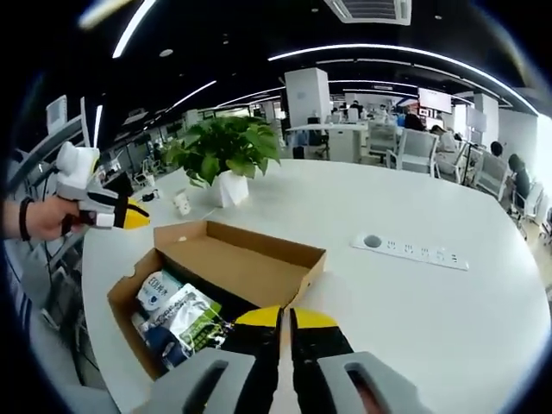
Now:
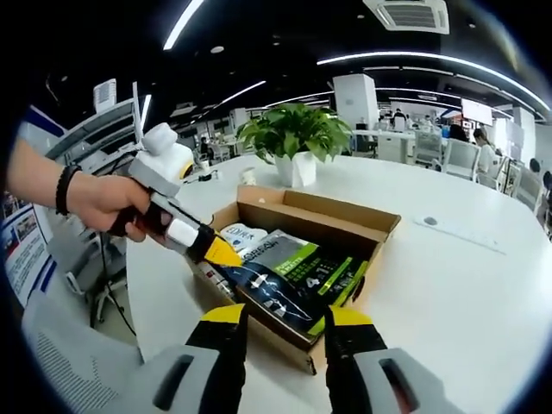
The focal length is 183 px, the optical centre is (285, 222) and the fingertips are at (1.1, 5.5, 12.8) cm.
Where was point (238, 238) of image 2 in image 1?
[155, 293]
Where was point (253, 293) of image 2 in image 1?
[164, 361]
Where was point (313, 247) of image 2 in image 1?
[217, 308]
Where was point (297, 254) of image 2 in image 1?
[201, 317]
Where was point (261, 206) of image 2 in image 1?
[179, 250]
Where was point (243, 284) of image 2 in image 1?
[158, 350]
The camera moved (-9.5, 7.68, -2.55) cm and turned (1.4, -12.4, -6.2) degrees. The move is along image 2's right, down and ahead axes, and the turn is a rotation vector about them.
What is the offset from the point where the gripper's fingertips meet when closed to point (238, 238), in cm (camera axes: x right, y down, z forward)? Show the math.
In image 1: (155, 293)
Lens distortion: too large to triangulate
Depth ≈ 29.4 cm
Right of the camera ≈ -7.8 cm
Down from the camera ≈ 2.7 cm
From the fingertips = (right, down, depth) − fingertips = (-7.8, 2.7, 29.4) − (1.1, 5.5, 12.8) = (-8.9, -2.8, 16.6) cm
Between the fingers? no
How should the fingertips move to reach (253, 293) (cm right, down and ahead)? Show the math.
In image 1: (164, 361)
Lens distortion: too large to triangulate
Depth ≈ 18.3 cm
Right of the camera ≈ -3.5 cm
Down from the camera ≈ 7.7 cm
From the fingertips = (right, down, depth) − fingertips = (-3.5, 7.7, 18.3) − (1.1, 5.5, 12.8) = (-4.6, 2.2, 5.5) cm
Between the fingers? no
